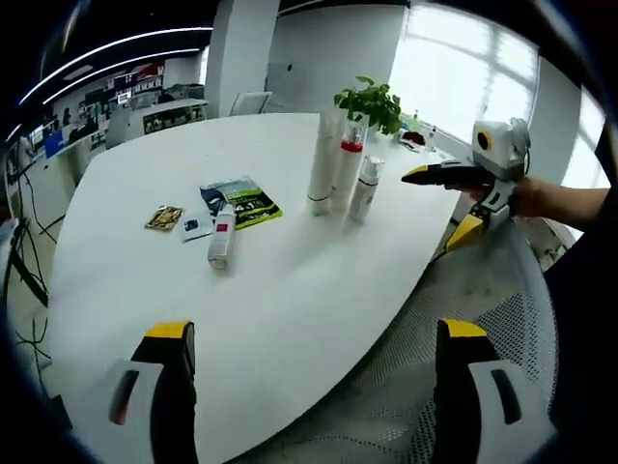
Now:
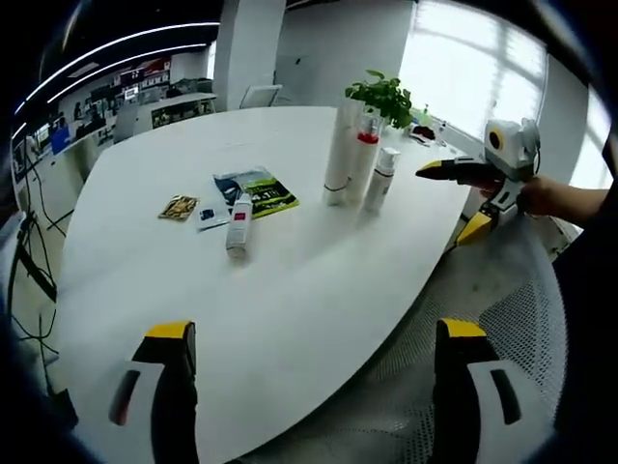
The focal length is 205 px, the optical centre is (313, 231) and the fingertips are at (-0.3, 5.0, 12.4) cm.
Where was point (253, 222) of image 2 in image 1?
[236, 233]
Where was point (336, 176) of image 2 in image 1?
[319, 186]
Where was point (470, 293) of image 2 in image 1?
[461, 298]
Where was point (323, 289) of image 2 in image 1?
[307, 300]
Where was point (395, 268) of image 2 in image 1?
[380, 277]
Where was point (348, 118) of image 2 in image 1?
[330, 128]
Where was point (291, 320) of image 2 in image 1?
[274, 330]
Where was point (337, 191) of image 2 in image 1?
[320, 201]
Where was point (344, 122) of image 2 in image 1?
[326, 132]
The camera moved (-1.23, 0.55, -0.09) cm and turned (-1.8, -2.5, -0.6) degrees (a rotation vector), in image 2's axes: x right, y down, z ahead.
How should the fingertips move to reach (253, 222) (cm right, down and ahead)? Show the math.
In image 1: (236, 233)
Lens distortion: small
With the camera's turn undone = (236, 233) rotated by (1.8, 2.5, 0.6) degrees = (246, 226)
Parallax in x = 246 - 253 = -7 px, too small to triangulate
Depth ≈ 30.8 cm
Right of the camera ≈ -9.3 cm
Down from the camera ≈ -1.4 cm
Offset = (right, down, depth) - fingertips = (-9.3, -1.4, 30.8) - (-0.3, 5.0, 12.4) = (-9.0, -6.4, 18.4) cm
Is that point where the fingertips would close? no
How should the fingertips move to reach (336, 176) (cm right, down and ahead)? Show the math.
In image 1: (319, 186)
Lens distortion: small
With the camera's turn undone = (319, 186) rotated by (1.8, 2.5, 0.6) degrees = (329, 179)
Parallax in x = 329 - 336 = -7 px, too small to triangulate
Depth ≈ 33.0 cm
Right of the camera ≈ 3.8 cm
Down from the camera ≈ -9.1 cm
Offset = (right, down, depth) - fingertips = (3.8, -9.1, 33.0) - (-0.3, 5.0, 12.4) = (4.1, -14.1, 20.6) cm
Is that point where the fingertips would close? no
